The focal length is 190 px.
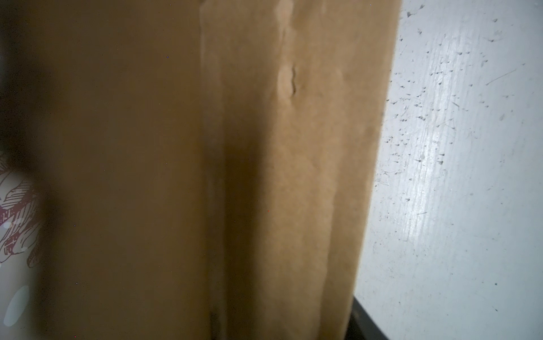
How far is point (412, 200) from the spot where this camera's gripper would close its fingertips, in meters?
0.173

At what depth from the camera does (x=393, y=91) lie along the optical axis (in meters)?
0.179

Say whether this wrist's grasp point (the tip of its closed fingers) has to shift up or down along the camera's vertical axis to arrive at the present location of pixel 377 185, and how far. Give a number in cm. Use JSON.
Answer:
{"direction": "up", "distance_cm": 3.2}

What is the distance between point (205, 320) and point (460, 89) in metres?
0.240

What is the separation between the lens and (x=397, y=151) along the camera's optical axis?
0.611 ft

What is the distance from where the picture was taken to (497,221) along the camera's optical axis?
0.174m

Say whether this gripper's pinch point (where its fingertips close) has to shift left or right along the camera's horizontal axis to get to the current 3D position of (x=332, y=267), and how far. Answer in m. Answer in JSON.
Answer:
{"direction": "right", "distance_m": 0.021}

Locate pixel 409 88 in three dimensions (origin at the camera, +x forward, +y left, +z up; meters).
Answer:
(0.175, -0.128, 0.066)

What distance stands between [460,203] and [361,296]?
0.138 metres

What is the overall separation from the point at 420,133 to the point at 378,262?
13.2 centimetres

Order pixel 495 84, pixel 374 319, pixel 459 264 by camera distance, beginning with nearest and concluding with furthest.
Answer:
pixel 495 84, pixel 459 264, pixel 374 319

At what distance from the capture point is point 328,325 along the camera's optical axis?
62 millimetres

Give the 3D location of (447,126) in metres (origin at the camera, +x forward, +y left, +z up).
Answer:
(0.172, -0.160, 0.033)

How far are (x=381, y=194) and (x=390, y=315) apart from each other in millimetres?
134

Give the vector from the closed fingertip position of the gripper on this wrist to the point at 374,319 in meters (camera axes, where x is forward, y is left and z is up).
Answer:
(0.127, -0.121, -0.116)

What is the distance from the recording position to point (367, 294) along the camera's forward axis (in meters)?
0.218

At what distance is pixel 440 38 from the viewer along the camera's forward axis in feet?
0.536

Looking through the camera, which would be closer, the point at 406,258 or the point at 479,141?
the point at 479,141

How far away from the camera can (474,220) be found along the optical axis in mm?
178

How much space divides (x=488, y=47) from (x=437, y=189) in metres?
0.116

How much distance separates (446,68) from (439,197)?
10.9 centimetres

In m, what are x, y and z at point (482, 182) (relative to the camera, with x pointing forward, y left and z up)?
(0.172, -0.192, -0.014)

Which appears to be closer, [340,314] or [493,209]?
[340,314]

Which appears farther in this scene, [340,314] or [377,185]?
[377,185]

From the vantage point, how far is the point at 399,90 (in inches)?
7.00

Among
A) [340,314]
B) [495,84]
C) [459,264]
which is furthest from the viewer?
[459,264]

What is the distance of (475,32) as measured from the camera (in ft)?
0.514
